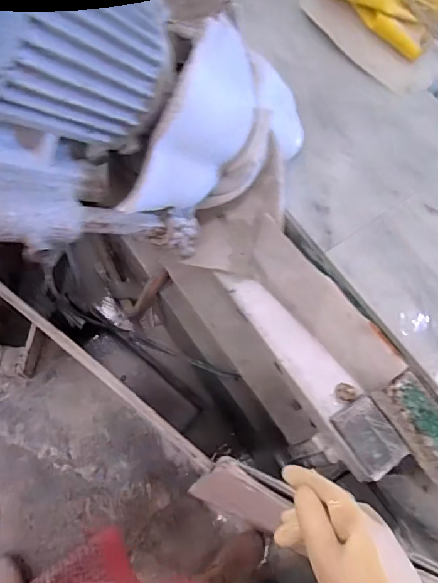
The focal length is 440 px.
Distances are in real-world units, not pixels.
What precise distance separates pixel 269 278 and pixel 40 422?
0.78 m

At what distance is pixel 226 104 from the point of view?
0.44 m

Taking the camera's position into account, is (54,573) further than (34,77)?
Yes

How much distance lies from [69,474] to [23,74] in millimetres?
968

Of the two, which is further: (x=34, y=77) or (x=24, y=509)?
(x=24, y=509)

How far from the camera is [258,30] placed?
0.65 metres

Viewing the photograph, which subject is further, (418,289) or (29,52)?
(418,289)

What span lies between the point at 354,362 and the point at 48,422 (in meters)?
0.83

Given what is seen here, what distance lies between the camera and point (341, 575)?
14.41 inches

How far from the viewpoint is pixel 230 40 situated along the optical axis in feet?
1.41

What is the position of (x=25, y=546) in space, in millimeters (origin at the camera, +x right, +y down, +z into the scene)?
(-429, 566, 982)

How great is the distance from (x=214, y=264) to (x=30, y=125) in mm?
300

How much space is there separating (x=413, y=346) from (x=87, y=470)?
85.1 cm

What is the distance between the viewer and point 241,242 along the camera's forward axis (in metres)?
0.59

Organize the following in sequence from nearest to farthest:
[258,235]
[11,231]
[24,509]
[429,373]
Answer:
[11,231] < [429,373] < [258,235] < [24,509]

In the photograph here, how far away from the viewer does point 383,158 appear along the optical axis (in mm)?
587

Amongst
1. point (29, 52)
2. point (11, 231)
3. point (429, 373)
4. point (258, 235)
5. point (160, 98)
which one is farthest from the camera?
point (258, 235)

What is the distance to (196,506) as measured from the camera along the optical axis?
42.56 inches

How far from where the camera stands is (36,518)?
1.00m

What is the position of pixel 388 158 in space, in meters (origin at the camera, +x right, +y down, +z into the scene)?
(0.223, -0.175, 0.586)

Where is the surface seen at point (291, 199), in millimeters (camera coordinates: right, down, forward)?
(93, -118, 568)

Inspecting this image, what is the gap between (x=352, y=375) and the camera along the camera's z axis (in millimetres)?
549

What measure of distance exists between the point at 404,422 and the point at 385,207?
0.863 ft
